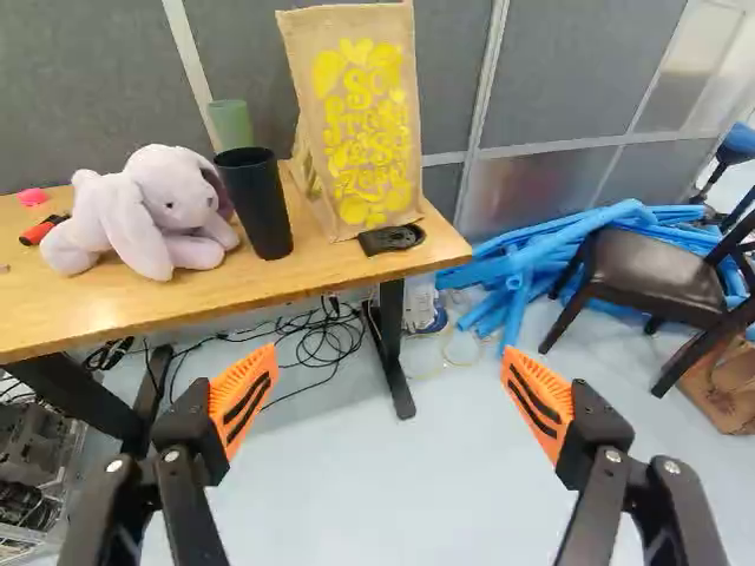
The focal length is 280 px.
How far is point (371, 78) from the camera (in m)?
0.442
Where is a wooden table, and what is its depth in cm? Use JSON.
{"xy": [106, 320], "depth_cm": 41.3}
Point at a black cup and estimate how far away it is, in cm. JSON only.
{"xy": [257, 202], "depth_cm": 43.7}
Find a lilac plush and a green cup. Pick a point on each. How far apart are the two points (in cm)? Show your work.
Lilac plush: pixel (152, 215), depth ≈ 41.6 cm
Green cup: pixel (231, 125), depth ≈ 67.1 cm
Difference in the image plane ≈ 28.9 cm
Depth difference = 67.1 − 41.6 = 25.5 cm
Straight-line distance = √(difference in the image plane² + depth difference²) = √(28.9² + 25.5²) = 38.5 cm
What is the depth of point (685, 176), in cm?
176.8
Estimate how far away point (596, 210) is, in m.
1.541
